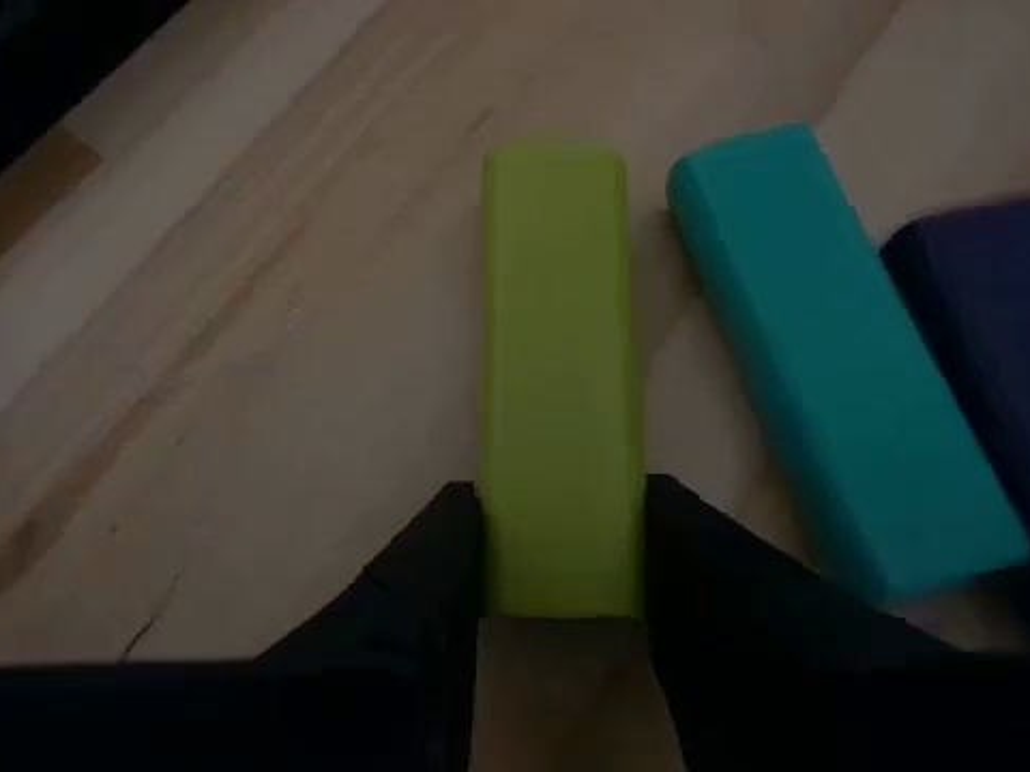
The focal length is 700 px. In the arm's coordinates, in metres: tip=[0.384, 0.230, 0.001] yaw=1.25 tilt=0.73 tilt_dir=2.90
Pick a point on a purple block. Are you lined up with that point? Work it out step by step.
Purple block: pixel (1020, 367)
Going straight down, the gripper lands at: (562, 513)
Error right in the picture ~ 0.062 m
Error up in the picture ~ 0.015 m
Picture right, in the arm's axes = (cos(yaw), sin(yaw)) = (cos(1.25), sin(1.25)) = (0.315, 0.949)
Picture up, in the arm's axes = (-sin(yaw), cos(yaw)) = (-0.949, 0.315)
Move = error right * picture right + error up * picture up = 0.062 * (0.315, 0.949) + 0.015 * (-0.949, 0.315) = (0.005, 0.064) m
Target = tip + move = (0.384, 0.230) + (0.005, 0.064) = (0.389, 0.294) m
Length of the move = sqrt(0.005**2 + 0.064**2) = 0.064 m
Lined up (within 0.02 m)? 0.064 >= 0.02, so no
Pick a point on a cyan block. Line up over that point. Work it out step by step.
Cyan block: pixel (837, 387)
Going straight down, the gripper lands at: (562, 513)
Error right in the picture ~ 0.037 m
Error up in the picture ~ 0.013 m
Picture right, in the arm's axes = (cos(yaw), sin(yaw)) = (cos(1.25), sin(1.25)) = (0.315, 0.949)
Picture up, in the arm's axes = (-sin(yaw), cos(yaw)) = (-0.949, 0.315)
Move = error right * picture right + error up * picture up = 0.037 * (0.315, 0.949) + 0.013 * (-0.949, 0.315) = (-0.001, 0.039) m
Target = tip + move = (0.384, 0.230) + (-0.001, 0.039) = (0.383, 0.269) m
Length of the move = sqrt((-0.001)**2 + 0.039**2) = 0.039 m
Already lined up (within 0.02 m)? 0.039 >= 0.02, so no
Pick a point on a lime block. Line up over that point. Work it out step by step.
Lime block: pixel (556, 376)
Going straight down, the gripper lands at: (562, 513)
Error right in the picture ~ -0.001 m
Error up in the picture ~ 0.016 m
Picture right, in the arm's axes = (cos(yaw), sin(yaw)) = (cos(1.25), sin(1.25)) = (0.315, 0.949)
Picture up, in the arm's axes = (-sin(yaw), cos(yaw)) = (-0.949, 0.315)
Move = error right * picture right + error up * picture up = -0.001 * (0.315, 0.949) + 0.016 * (-0.949, 0.315) = (-0.015, 0.004) m
Target = tip + move = (0.384, 0.230) + (-0.015, 0.004) = (0.369, 0.234) m
Length of the move = sqrt((-0.015)**2 + 0.004**2) = 0.016 m
Already lined up (within 0.02 m)? 0.016 < 0.02, so yes
